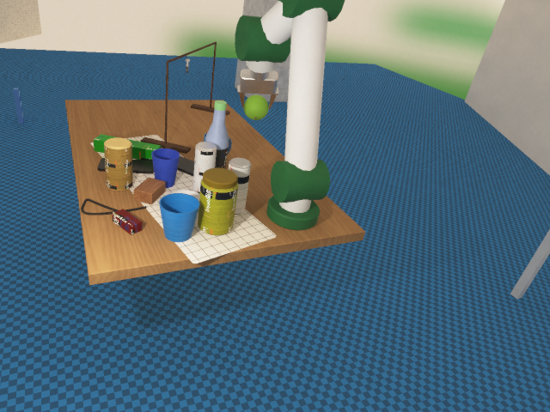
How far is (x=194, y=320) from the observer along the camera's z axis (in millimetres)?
1492

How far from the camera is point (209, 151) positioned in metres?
1.00

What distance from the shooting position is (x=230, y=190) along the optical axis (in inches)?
34.22

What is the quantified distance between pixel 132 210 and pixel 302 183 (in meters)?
0.41

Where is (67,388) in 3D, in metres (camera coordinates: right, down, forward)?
(-0.621, 0.546, 1.180)

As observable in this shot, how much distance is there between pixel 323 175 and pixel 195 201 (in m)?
0.30

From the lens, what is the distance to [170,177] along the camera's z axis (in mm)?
1052

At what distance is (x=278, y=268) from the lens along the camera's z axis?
6.031 ft

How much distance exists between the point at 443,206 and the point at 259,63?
2.00m

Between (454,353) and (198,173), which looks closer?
(198,173)

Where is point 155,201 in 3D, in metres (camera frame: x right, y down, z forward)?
(-0.299, -0.012, 0.999)

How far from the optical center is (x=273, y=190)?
1.00 metres

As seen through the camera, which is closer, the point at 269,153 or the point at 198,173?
the point at 198,173

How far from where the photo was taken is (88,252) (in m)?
0.80

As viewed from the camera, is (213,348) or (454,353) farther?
(454,353)

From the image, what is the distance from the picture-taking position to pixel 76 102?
1.51m

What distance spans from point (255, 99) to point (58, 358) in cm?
102.0
